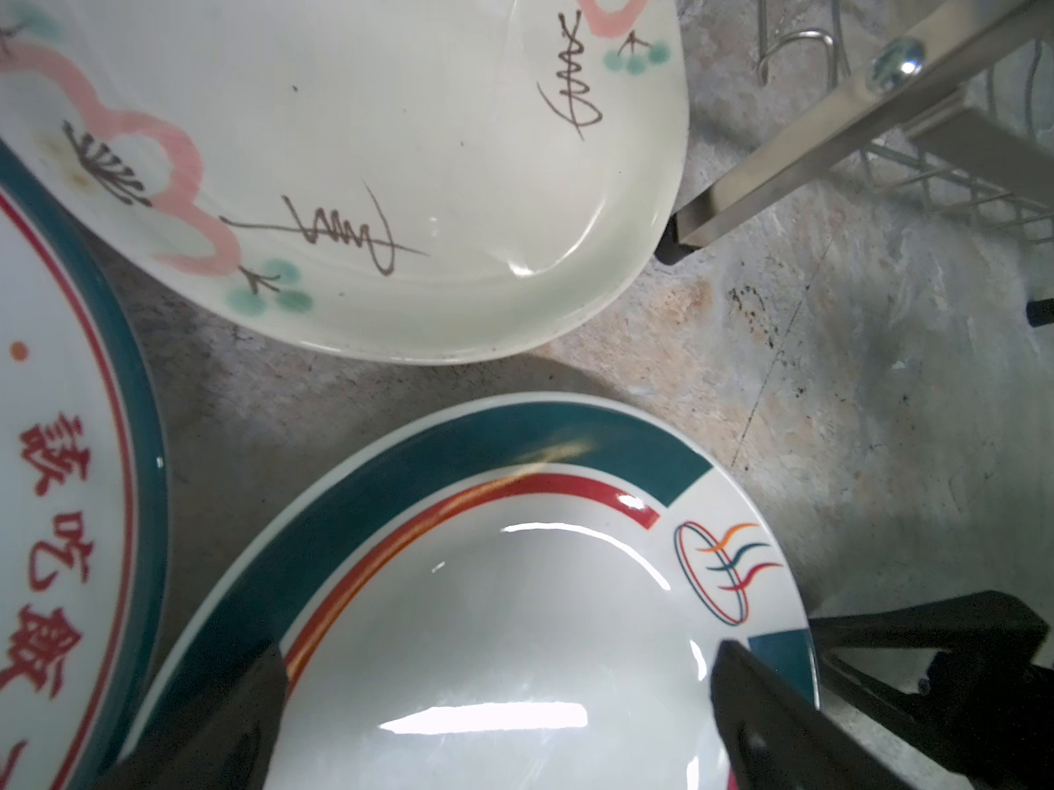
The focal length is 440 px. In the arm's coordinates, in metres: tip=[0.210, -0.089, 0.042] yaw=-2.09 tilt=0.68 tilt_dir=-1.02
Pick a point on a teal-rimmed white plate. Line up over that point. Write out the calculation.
Teal-rimmed white plate: at (500, 588)
Going straight down, the gripper lands at: (451, 614)
Gap right in the picture: about 0.015 m
Gap up in the picture: about 0.005 m
Picture right, in the arm's axes = (cos(yaw), sin(yaw)) = (cos(-2.09), sin(-2.09)) = (-0.496, -0.868)
Picture up, in the arm's axes = (-sin(yaw), cos(yaw)) = (0.868, -0.496)
Move = gap right * picture right + gap up * picture up = 0.015 * (-0.496, -0.868) + 0.005 * (0.868, -0.496) = (-0.003, -0.015) m
Goal = tip + move = (0.210, -0.089) + (-0.003, -0.015) = (0.207, -0.104) m
Length of the move = sqrt((-0.003)^2 + (-0.015)^2) = 0.015 m
Lined up before the move (within 0.02 m)? 0.015 < 0.02, so yes
